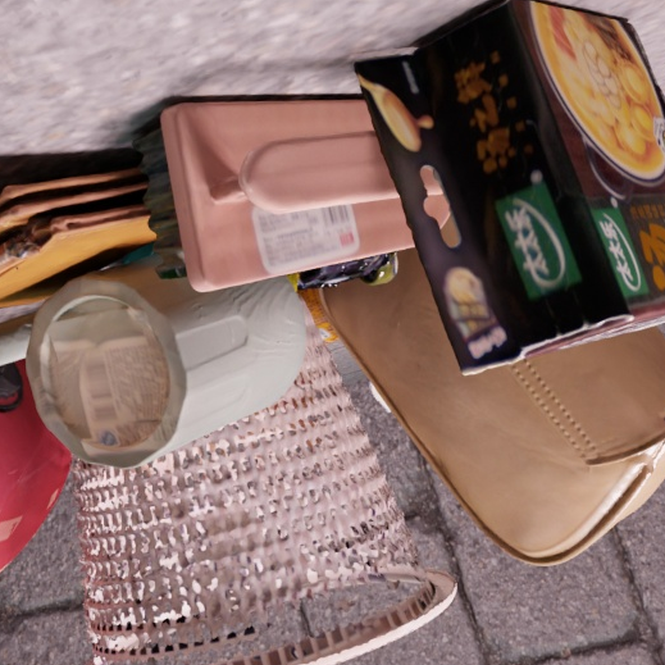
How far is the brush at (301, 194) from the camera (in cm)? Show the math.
Opposite edges: (171, 206), (385, 160)
Physical size across the view ~ 8.0 cm
Size in the image = sqrt((385 - 171)**2 + (206 - 160)**2) = 219 px
Focal length ~ 1180 px
Depth = focal length * physical size / size in the image = 1180 * 8.0 / 219 = 43.1 cm
